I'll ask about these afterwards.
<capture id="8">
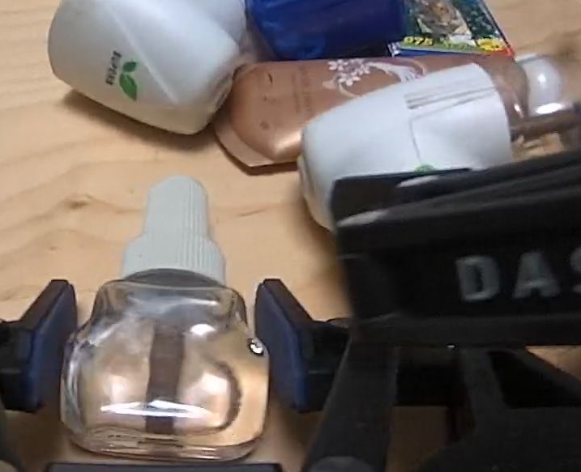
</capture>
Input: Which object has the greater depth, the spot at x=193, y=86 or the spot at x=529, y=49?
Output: The spot at x=529, y=49.
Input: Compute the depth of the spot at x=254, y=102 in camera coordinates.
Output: 204 mm.
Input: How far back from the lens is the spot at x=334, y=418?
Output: 80 mm.
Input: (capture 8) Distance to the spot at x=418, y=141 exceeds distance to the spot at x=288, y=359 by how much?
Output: 33 mm.
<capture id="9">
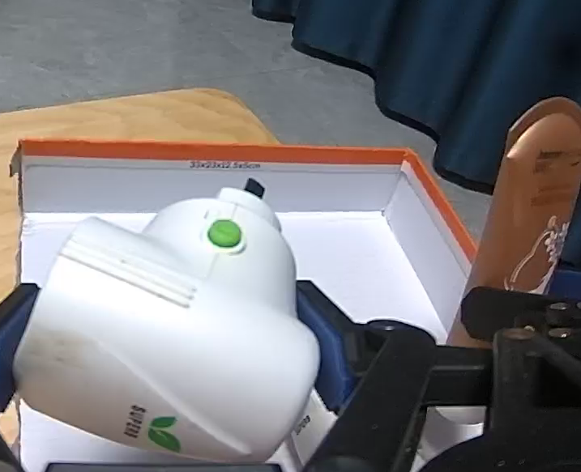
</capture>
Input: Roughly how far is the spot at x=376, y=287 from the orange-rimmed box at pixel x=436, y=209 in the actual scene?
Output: 48 mm.
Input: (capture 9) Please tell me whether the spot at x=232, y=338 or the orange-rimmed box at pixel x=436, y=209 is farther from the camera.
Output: The orange-rimmed box at pixel x=436, y=209.
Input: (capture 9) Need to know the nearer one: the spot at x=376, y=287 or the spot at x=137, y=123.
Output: The spot at x=376, y=287.
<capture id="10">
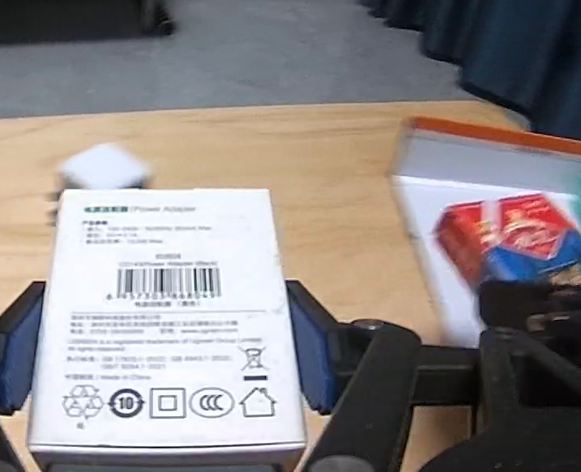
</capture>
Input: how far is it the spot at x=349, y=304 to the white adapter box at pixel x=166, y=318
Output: 196 mm.
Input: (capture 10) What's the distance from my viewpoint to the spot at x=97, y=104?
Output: 984 mm.
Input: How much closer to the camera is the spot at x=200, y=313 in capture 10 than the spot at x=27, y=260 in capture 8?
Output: 47 mm.
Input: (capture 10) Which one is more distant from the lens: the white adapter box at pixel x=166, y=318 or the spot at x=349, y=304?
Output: The spot at x=349, y=304.
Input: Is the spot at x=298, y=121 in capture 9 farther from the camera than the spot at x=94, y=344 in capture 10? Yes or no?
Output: Yes.
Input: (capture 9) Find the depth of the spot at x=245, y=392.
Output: 113 mm.
